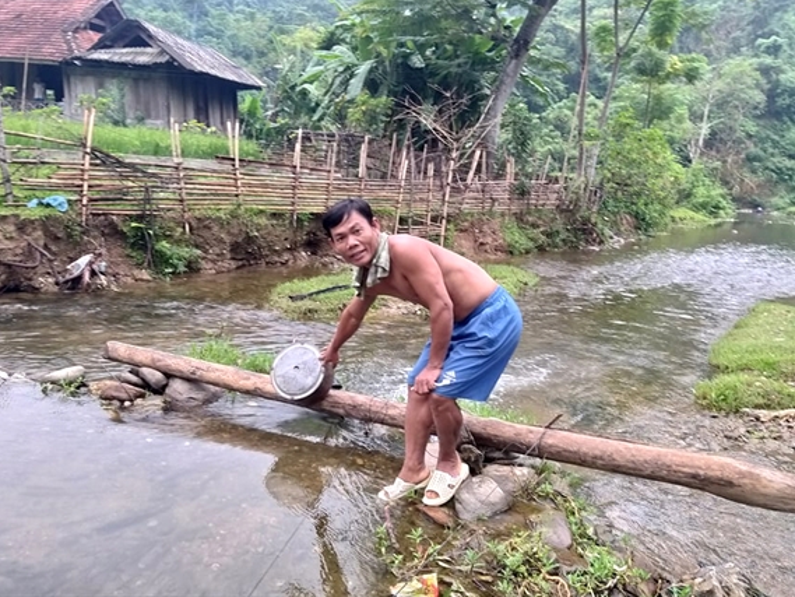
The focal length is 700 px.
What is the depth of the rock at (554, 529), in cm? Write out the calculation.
Edge pixels: (543, 509), (565, 550)
Physical size ~ 24.4 cm
Apparent size = sqrt((565 - 543)**2 + (550 - 509)**2) = 47 px
Depth = focal length * physical size / apparent size = 700 * 24.4 / 47 = 363.4 cm
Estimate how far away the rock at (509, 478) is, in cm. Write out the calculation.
Edge pixels: (482, 474), (536, 474)
Physical size ~ 32.3 cm
Apparent size = 536 - 482 = 54 px
Depth = focal length * physical size / apparent size = 700 * 32.3 / 54 = 418.7 cm
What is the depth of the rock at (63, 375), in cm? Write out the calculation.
Edge pixels: (40, 381), (85, 371)
Physical size ~ 36.8 cm
Apparent size = sqrt((85 - 40)**2 + (381 - 371)**2) = 46 px
Depth = focal length * physical size / apparent size = 700 * 36.8 / 46 = 560.0 cm
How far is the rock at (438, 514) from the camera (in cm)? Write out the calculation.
Edge pixels: (416, 507), (454, 515)
Physical size ~ 20.9 cm
Apparent size = sqrt((454 - 416)**2 + (515 - 507)**2) = 39 px
Depth = focal length * physical size / apparent size = 700 * 20.9 / 39 = 375.1 cm
